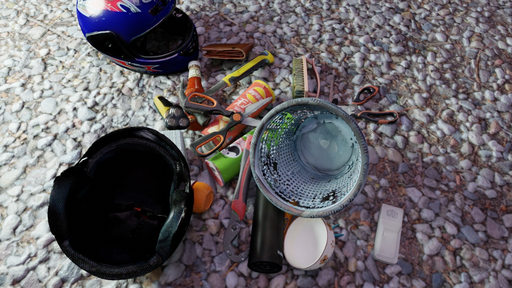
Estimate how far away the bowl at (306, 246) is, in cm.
74.1
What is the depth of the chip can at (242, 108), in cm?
90.9
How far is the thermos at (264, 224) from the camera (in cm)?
76.6
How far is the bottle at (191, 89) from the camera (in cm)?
95.5
